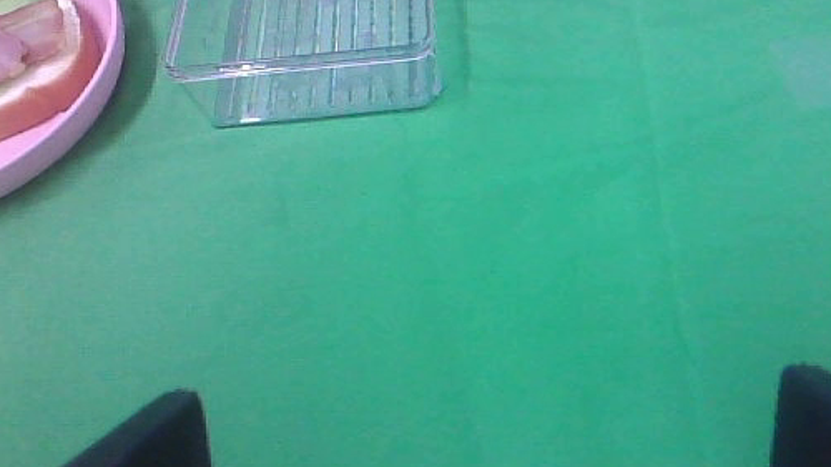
Operator: Check: the bread slice near x=2, y=110 lies to the left of the end effector?
Robot: yes
